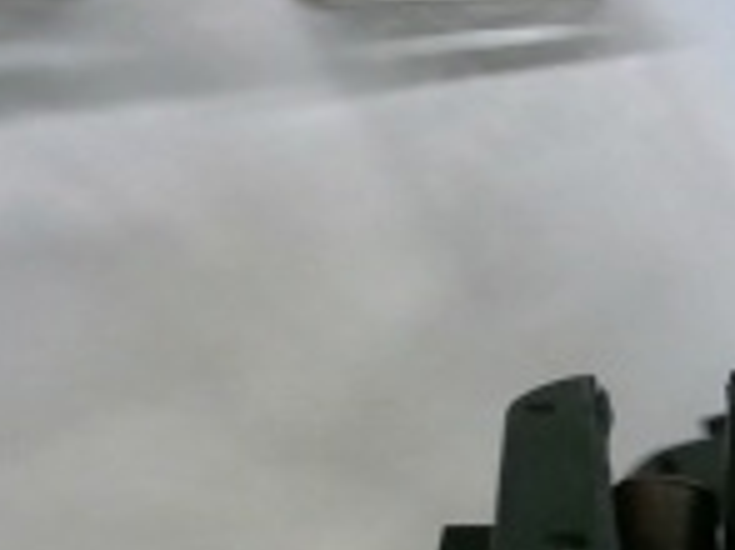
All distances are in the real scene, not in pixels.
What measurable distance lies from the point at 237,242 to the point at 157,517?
2.21 inches

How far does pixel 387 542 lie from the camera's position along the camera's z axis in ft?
0.651

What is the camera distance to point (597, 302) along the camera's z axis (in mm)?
278

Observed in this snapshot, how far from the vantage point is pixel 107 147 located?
197 millimetres

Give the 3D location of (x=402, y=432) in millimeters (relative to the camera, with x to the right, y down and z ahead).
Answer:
(7, 31, 213)

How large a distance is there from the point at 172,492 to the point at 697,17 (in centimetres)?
30.4

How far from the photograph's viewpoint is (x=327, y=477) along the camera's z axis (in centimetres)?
19.6

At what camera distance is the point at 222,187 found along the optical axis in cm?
21.0

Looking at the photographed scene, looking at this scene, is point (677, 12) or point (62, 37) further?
point (677, 12)

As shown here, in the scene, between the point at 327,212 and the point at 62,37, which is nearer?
the point at 62,37

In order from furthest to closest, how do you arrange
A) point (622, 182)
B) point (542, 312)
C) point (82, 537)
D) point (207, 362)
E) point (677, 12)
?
1. point (677, 12)
2. point (622, 182)
3. point (542, 312)
4. point (207, 362)
5. point (82, 537)

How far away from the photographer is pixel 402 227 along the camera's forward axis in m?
0.239

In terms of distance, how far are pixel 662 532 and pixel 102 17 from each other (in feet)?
0.503

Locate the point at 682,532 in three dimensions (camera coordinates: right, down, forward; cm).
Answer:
(2.8, 2.3, 9.2)

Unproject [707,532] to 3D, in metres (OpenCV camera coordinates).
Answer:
(0.031, 0.023, 0.093)

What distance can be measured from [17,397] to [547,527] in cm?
10.9

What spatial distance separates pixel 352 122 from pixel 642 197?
0.113m

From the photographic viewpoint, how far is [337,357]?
0.690 ft

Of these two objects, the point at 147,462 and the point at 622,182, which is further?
the point at 622,182

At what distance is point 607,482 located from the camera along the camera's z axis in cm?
8.4

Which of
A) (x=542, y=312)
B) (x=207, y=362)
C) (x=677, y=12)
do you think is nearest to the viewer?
(x=207, y=362)

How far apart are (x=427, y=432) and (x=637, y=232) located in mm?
119

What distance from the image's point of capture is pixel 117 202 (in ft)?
0.636
